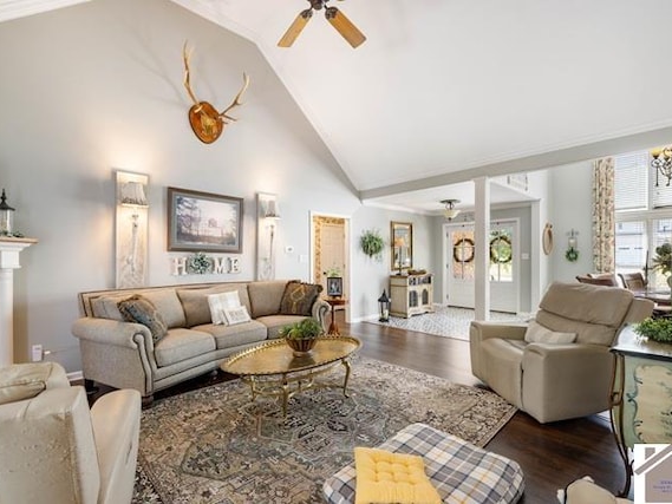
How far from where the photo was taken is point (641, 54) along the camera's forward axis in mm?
3134

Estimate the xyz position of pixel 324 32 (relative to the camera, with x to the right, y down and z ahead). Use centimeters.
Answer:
(-15, -278, 427)

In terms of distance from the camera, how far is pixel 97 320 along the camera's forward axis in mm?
3099

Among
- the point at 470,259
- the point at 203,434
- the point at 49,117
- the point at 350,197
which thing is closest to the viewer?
the point at 203,434

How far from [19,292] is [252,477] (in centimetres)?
302

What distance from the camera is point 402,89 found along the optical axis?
4.50 meters

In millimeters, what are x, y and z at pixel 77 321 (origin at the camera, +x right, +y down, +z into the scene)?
(-2445, 658, 3162)

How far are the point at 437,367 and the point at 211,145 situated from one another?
4.09 meters

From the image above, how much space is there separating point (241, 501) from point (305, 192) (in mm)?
4665

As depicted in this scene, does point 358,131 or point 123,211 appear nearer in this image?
point 123,211

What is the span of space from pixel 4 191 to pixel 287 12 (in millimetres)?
3685

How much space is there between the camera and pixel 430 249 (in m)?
8.62

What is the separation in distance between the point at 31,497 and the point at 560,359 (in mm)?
2993

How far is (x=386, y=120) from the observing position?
16.7ft

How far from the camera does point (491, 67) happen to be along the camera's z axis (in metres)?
3.78

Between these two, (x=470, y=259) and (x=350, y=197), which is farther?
(x=470, y=259)

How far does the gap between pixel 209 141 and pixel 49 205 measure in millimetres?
1997

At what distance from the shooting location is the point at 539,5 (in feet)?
10.2

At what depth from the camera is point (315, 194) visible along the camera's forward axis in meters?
5.97

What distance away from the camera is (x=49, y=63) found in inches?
133

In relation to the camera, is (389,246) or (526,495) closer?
(526,495)

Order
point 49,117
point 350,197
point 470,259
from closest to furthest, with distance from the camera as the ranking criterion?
point 49,117
point 350,197
point 470,259

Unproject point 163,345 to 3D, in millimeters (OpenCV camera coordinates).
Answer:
(-1550, 837, 3016)
